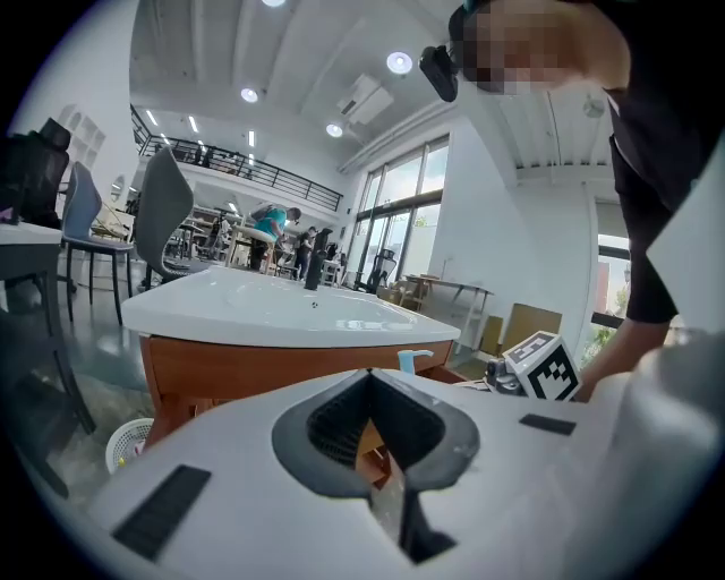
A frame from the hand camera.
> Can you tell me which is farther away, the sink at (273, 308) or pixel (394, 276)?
pixel (394, 276)
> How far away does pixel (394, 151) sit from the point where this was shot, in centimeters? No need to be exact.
416
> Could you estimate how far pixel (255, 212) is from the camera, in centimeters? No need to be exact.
220
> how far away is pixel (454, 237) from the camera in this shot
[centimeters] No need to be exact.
253
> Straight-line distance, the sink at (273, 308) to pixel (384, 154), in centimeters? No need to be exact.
575
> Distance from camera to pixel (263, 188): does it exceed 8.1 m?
no
